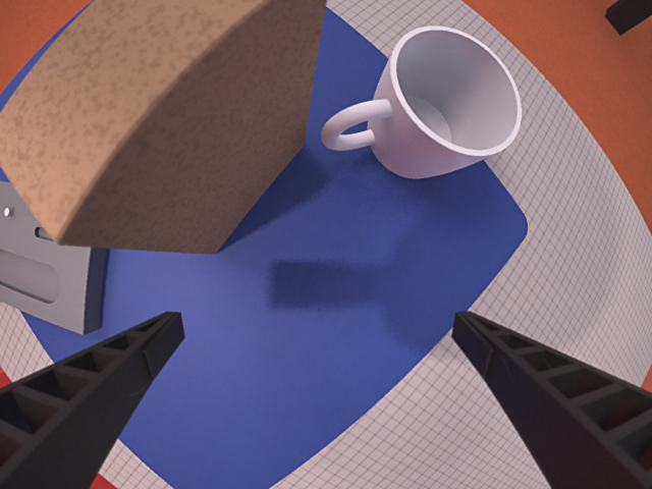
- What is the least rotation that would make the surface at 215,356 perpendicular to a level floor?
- 90°
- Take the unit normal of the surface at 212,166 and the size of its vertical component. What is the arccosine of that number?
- 90°
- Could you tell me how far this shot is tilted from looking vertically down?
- 7°
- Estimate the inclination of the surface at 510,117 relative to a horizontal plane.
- 89°
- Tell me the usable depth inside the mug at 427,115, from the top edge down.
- 8 cm
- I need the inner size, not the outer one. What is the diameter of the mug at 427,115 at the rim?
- 8 cm
